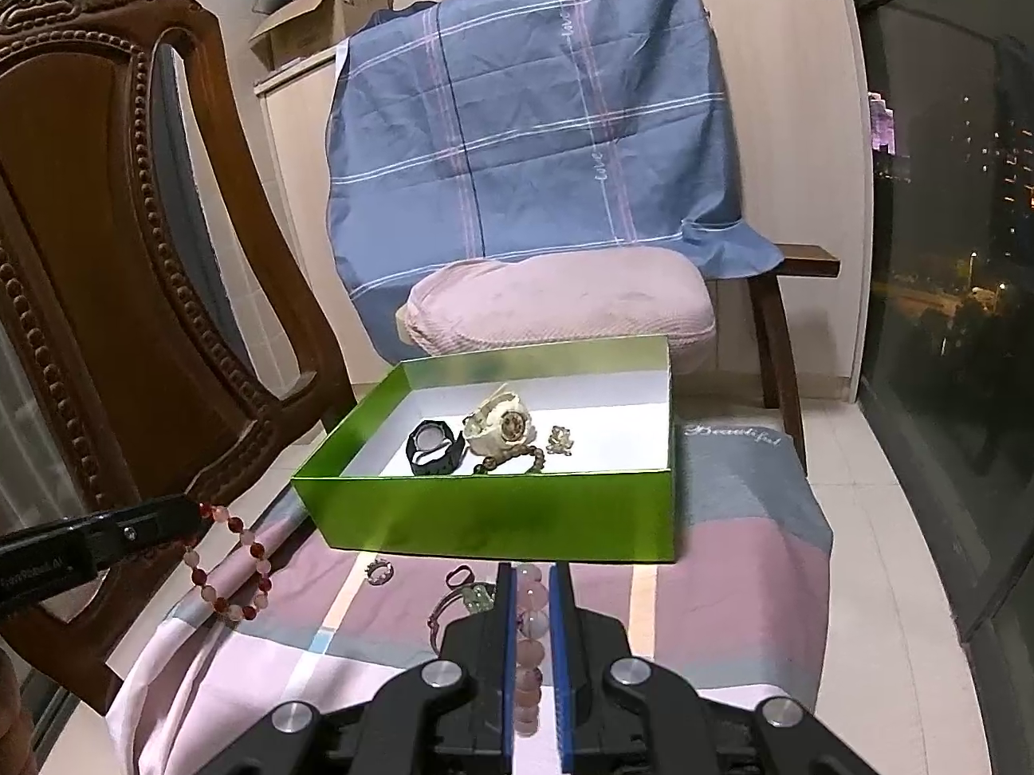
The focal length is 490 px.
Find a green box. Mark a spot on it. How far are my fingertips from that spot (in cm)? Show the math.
Where the fingertips would meet: pixel (540, 589), depth: about 12.9 cm
Green box: pixel (615, 513), depth: about 28.2 cm
Ahead = object depth - fingertip depth = 28.2 - 12.9 = 15.3 cm
Right of the fingertips: about 4.5 cm
Down from the fingertips: about -0.2 cm
Straight-line distance = sqrt(ahead^2 + right^2 + down^2) = sqrt(15.3^2 + 4.5^2 + (-0.2)^2) = 15.9 cm
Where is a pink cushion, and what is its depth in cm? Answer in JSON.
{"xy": [603, 293], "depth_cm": 53.4}
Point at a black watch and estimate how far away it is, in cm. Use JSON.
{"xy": [434, 451], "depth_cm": 45.4}
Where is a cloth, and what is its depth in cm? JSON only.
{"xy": [523, 116], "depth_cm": 89.3}
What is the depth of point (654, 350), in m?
0.42
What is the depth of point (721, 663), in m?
0.23
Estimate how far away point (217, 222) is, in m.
1.02
